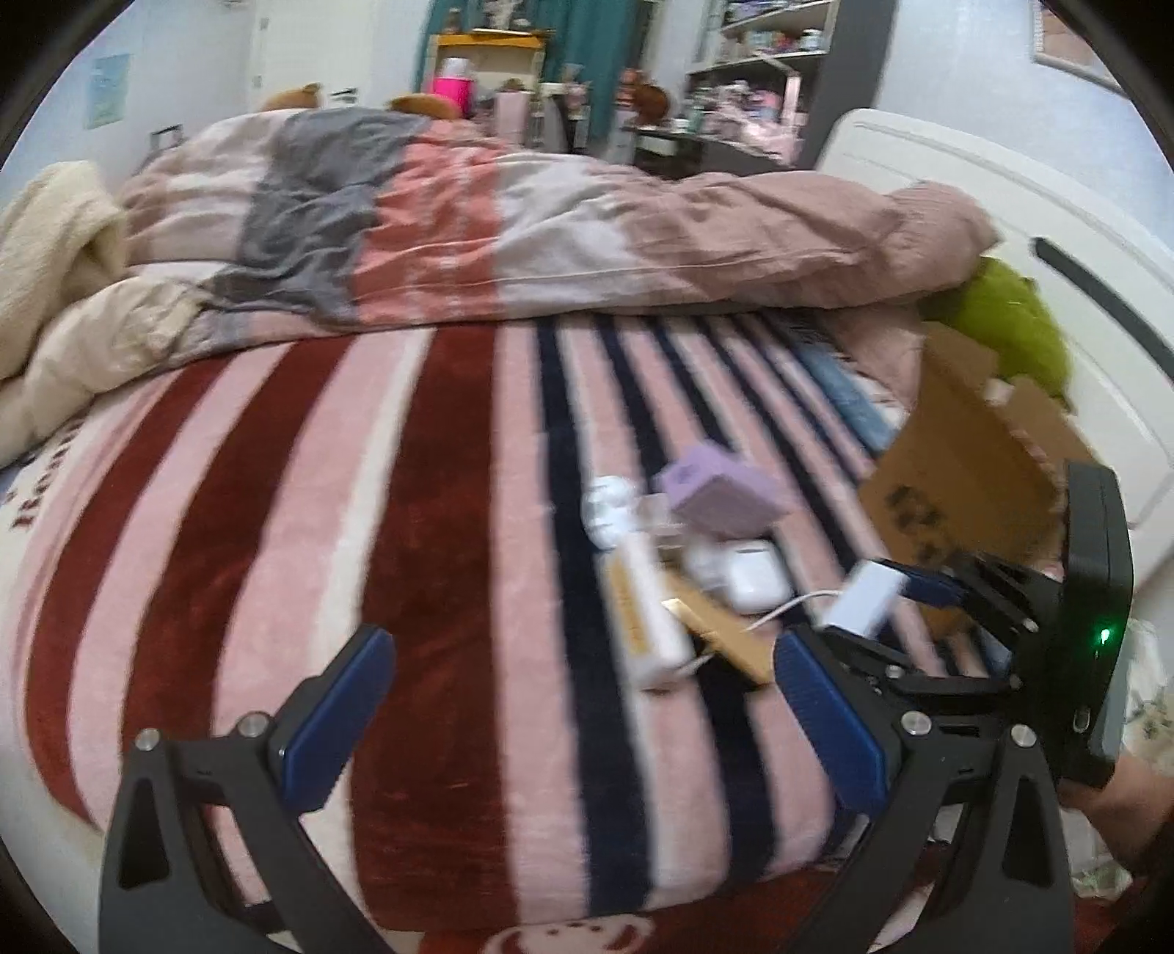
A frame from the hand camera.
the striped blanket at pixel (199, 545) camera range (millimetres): 204
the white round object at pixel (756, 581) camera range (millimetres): 255
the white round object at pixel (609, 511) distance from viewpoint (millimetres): 282
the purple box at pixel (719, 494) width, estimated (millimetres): 49
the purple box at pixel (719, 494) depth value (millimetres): 241
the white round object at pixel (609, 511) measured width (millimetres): 35
